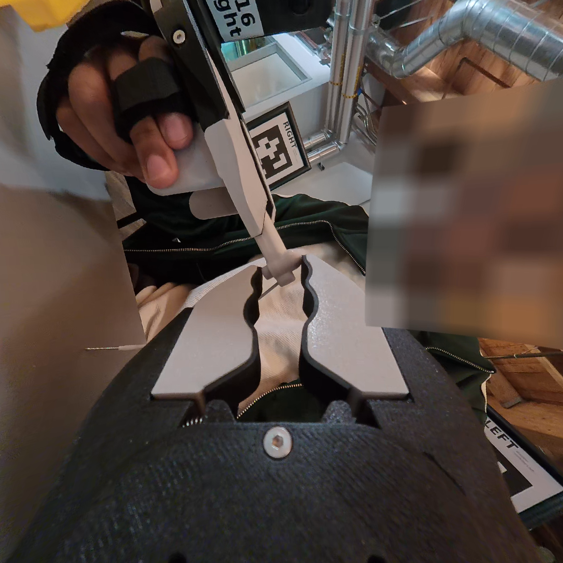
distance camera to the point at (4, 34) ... 203 mm.
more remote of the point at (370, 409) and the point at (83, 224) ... The point at (83, 224).
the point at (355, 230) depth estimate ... 410 mm.
